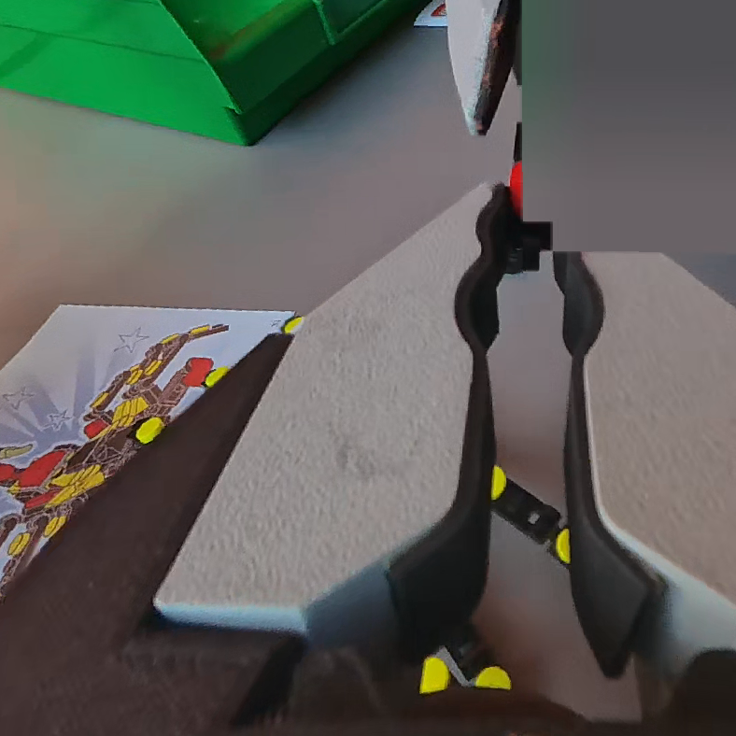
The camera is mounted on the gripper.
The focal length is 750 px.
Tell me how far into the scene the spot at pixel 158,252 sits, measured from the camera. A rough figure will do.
approx. 33 centimeters
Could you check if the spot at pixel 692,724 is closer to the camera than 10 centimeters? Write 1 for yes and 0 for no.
1
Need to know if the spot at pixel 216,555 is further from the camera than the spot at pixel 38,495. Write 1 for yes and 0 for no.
0
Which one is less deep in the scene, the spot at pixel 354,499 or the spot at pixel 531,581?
the spot at pixel 354,499
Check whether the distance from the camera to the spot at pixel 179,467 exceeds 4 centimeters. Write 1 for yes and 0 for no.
1
